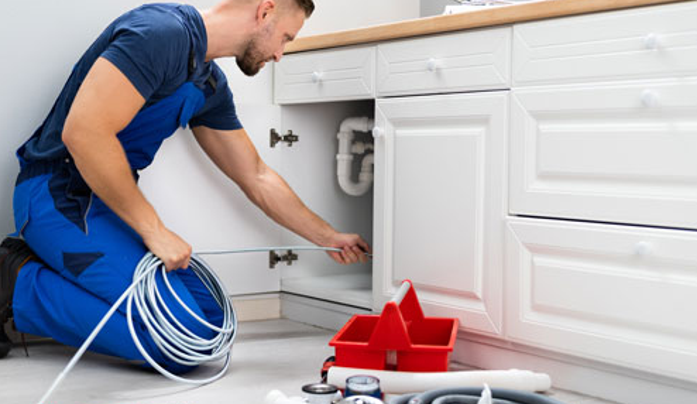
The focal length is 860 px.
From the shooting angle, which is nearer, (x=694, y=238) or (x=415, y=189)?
(x=694, y=238)

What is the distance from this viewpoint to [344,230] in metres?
3.22

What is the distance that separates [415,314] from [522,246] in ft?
1.17

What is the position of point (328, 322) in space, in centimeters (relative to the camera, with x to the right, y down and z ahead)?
(-7, 41, 291)

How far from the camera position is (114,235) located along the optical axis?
93.2 inches

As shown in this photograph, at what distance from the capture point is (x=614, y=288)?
1993 millimetres

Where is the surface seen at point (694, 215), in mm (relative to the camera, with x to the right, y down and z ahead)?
(731, 29, 1859)

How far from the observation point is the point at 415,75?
2.49 m

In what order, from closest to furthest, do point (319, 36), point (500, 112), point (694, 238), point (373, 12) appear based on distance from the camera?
point (694, 238) < point (500, 112) < point (319, 36) < point (373, 12)

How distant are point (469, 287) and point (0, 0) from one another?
161 cm

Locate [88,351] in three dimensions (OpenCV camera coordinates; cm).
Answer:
(-75, 43, 246)

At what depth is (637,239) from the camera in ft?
6.39

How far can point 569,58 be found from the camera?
208cm

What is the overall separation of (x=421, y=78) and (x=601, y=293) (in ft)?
2.67

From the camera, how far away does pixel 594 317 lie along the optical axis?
6.70 ft

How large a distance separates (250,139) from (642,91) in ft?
4.66

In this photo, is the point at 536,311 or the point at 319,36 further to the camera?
the point at 319,36

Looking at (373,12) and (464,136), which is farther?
(373,12)

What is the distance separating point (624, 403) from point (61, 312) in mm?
1462

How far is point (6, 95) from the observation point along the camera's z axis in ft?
8.47

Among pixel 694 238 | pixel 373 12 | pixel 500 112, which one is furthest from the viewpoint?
pixel 373 12

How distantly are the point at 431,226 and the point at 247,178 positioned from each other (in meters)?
0.65

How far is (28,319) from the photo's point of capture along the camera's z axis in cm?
235
